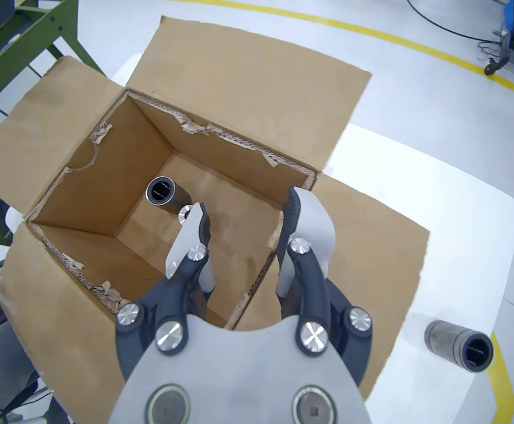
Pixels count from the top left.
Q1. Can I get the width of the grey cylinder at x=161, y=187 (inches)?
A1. 1.8 inches

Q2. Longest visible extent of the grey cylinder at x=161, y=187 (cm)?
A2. 6.6 centimeters

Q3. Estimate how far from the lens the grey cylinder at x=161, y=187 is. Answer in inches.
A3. 12.9 inches

